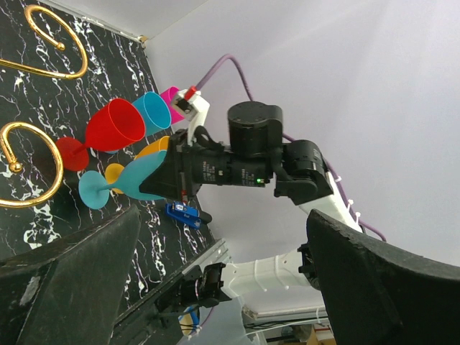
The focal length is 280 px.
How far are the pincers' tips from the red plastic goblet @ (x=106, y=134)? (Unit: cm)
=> 39.8 cm.
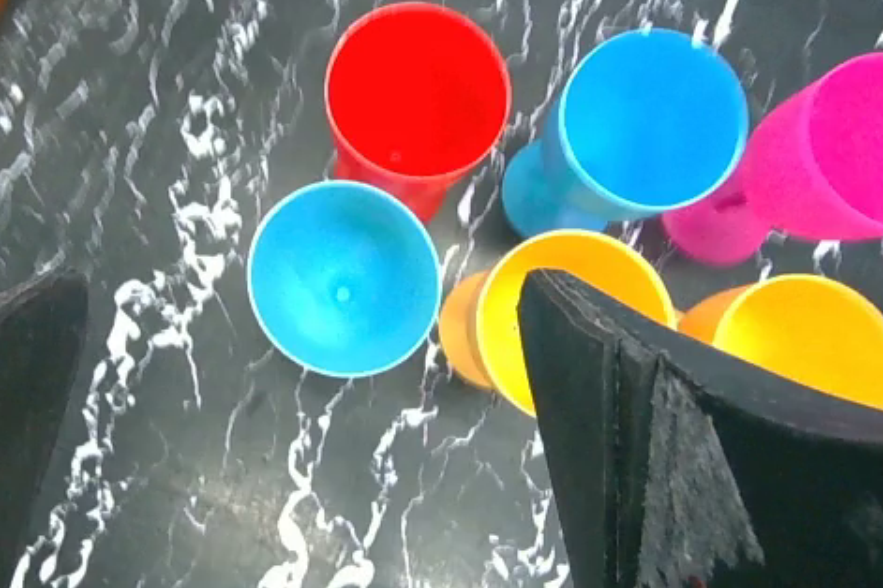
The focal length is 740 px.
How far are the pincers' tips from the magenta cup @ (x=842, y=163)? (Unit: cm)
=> 32.7 cm.
